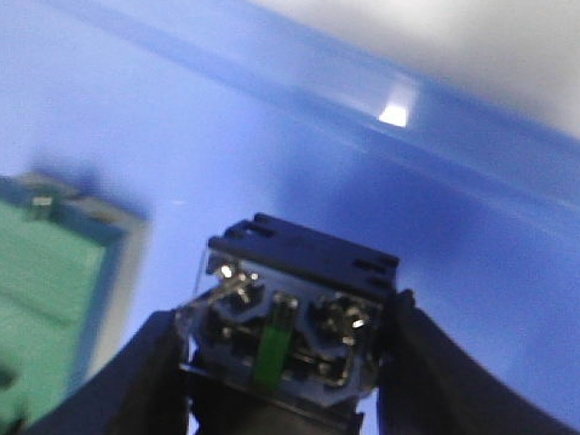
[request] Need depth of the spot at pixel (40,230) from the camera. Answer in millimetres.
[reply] 167 mm
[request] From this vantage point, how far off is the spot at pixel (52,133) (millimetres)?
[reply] 191 mm
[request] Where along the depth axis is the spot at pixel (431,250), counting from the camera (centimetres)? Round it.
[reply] 17 cm
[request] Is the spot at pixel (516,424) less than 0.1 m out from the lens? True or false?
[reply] True
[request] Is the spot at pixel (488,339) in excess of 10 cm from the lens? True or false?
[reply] True
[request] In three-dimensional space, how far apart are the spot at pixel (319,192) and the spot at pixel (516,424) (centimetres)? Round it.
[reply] 10 cm
